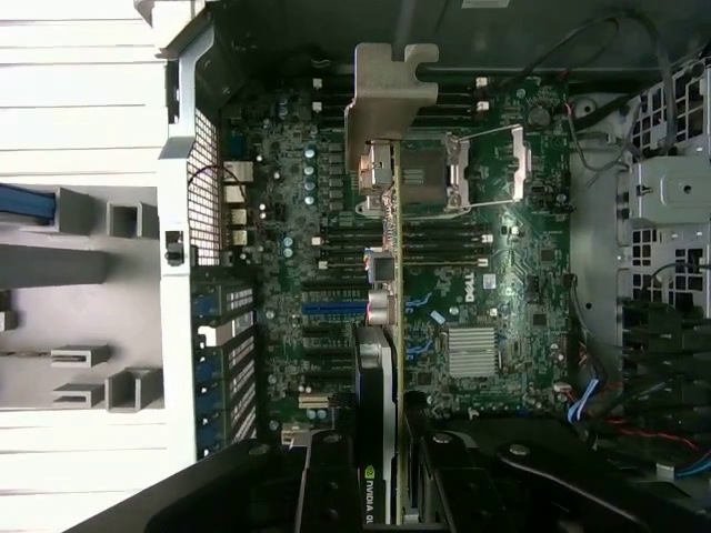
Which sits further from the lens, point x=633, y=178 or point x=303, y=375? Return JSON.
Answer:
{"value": "point x=303, y=375"}
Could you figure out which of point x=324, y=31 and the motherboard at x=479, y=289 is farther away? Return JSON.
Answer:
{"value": "motherboard at x=479, y=289"}
